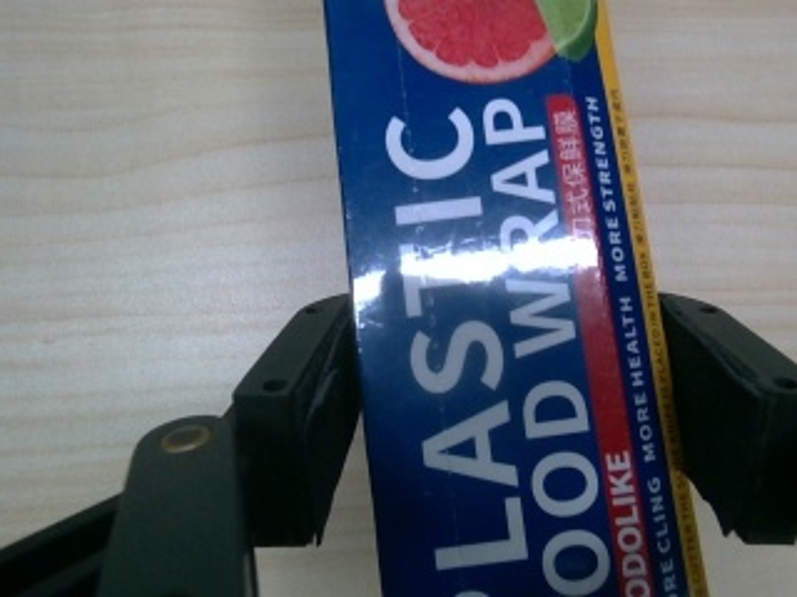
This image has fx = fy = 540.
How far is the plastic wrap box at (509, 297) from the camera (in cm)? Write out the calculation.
Physical span ≈ 4.2 cm
Opposite edges: (355, 314), (645, 283)
Apparent span = √((645 - 355)² + (314 - 283)²) = 292 px
Distance from the camera = focal length × physical span / apparent span = 540 × 4.2 / 292 = 7.8 cm
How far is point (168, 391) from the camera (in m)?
0.129
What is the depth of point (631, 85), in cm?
15.3
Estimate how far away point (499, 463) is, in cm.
7.3
